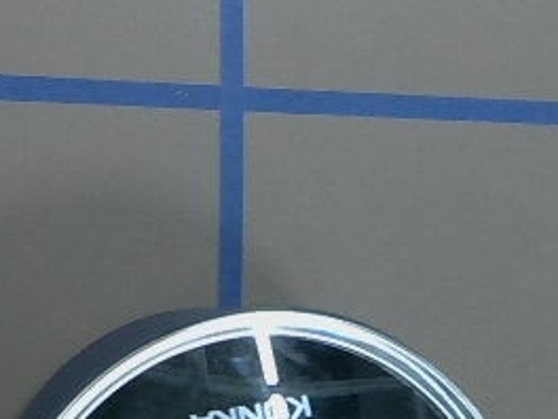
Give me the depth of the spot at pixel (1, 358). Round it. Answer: 14 inches.
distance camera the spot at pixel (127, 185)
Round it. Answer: 15 inches.
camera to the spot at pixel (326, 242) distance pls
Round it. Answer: 16 inches.
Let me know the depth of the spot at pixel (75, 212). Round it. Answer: 15 inches.
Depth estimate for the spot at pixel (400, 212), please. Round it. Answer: 17 inches.
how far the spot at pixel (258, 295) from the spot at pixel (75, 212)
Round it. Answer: 3 inches.
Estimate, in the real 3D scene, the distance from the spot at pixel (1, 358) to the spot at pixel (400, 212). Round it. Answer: 7 inches.
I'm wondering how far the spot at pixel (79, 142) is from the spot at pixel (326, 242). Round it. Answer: 4 inches.
